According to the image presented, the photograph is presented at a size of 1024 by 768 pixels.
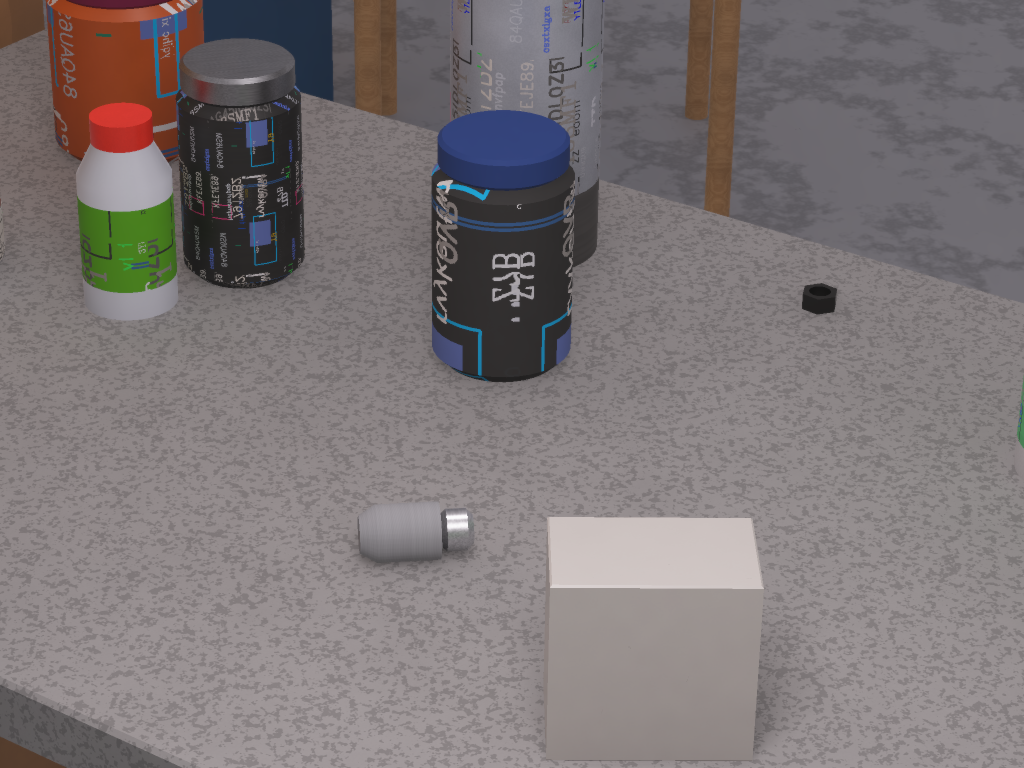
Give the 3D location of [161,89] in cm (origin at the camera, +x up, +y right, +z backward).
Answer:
(15.7, -18.7, -147.9)

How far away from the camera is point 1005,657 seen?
110.3 centimetres

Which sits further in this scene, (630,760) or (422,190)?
(422,190)

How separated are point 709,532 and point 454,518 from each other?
0.500 ft

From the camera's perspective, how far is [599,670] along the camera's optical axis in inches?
40.14

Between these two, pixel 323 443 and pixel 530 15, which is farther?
pixel 530 15

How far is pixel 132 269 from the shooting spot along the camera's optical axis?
1334 millimetres

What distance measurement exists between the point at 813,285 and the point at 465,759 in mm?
416

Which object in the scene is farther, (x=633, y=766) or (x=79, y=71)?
(x=79, y=71)

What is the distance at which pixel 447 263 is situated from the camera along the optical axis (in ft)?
4.178

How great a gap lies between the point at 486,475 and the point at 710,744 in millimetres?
225

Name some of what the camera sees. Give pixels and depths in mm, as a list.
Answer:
- nut [819,298]: 1358 mm
- jar [502,245]: 1256 mm

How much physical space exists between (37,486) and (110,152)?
0.187m

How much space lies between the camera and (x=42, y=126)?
1.550m

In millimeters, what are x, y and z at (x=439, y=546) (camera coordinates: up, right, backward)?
(-67, -30, -1148)

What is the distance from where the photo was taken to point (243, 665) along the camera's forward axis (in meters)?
1.092

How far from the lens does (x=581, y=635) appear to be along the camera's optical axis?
101.2cm

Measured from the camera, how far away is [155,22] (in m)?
1.460
